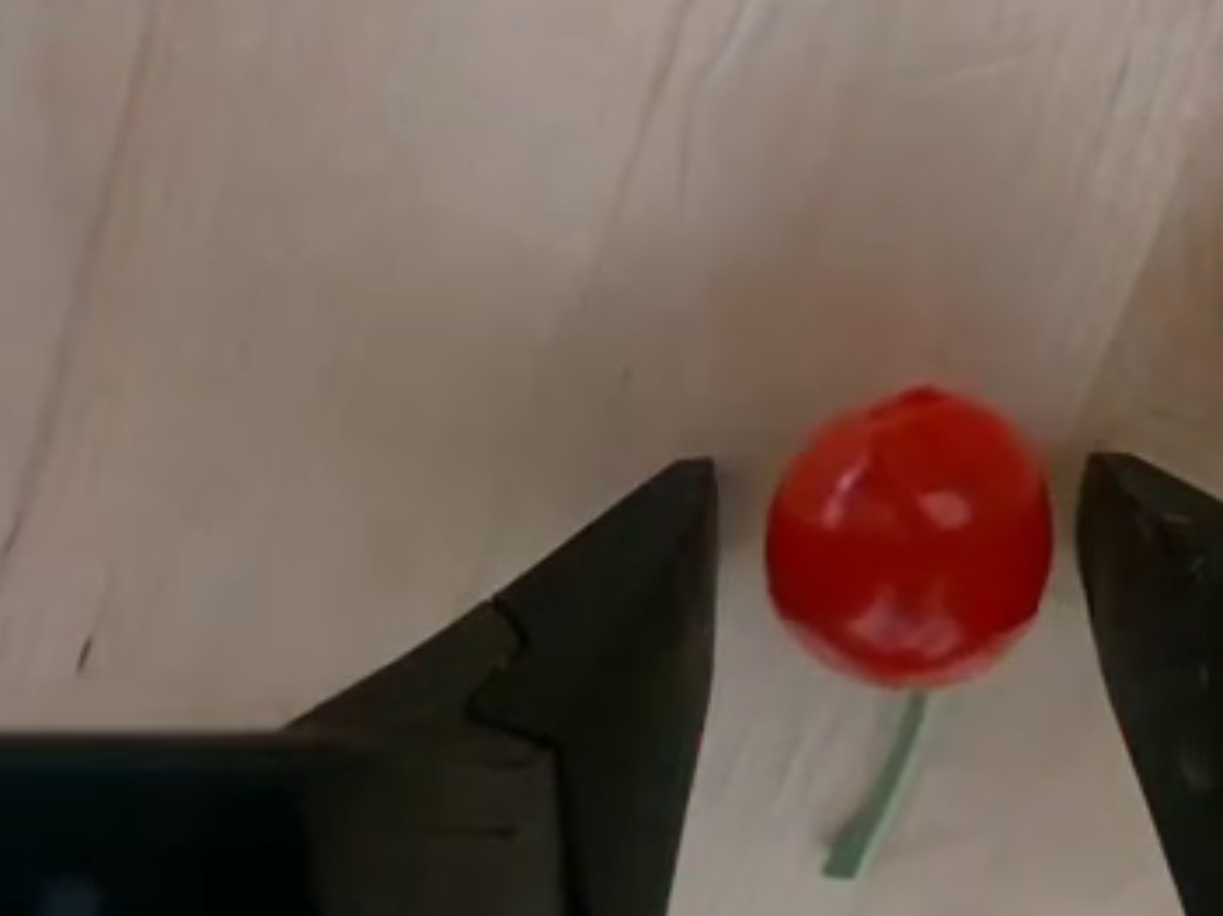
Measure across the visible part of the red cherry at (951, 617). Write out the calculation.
True size ≈ 1.9 cm
Endpoints: (807, 647), (1039, 600)
Size in pixels = √((1039 − 807)² + (647 − 600)²) = 237 px
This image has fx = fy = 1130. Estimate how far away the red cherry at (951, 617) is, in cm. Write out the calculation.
Depth = focal length × true size / size in pixels = 1130 × 1.9 / 237 = 9.1 cm
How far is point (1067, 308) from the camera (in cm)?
9.8
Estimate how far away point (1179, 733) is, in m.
0.072
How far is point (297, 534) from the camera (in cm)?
10.3
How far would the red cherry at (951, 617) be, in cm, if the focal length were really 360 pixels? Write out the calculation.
Depth = focal length × true size / size in pixels = 360 × 1.9 / 237 = 2.9 cm
